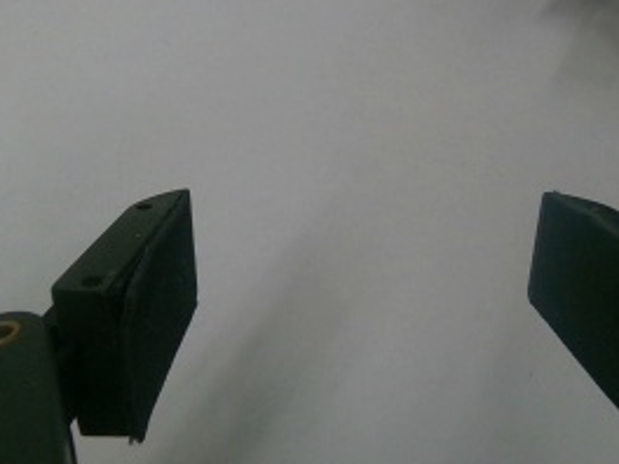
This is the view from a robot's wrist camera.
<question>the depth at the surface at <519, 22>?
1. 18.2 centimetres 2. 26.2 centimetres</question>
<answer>2</answer>
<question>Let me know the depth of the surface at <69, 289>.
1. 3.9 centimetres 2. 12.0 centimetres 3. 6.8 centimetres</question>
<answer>3</answer>
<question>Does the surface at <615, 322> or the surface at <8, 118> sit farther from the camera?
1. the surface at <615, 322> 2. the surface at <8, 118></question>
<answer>2</answer>
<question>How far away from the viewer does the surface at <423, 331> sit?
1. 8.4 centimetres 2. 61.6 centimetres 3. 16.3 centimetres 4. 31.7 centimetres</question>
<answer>3</answer>
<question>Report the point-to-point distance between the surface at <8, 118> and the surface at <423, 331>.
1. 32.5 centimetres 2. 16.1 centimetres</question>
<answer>2</answer>
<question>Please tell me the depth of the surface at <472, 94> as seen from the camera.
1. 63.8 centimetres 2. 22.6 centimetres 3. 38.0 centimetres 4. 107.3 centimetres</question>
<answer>2</answer>
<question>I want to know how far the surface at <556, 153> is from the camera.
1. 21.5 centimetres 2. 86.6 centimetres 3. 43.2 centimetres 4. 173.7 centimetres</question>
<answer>1</answer>
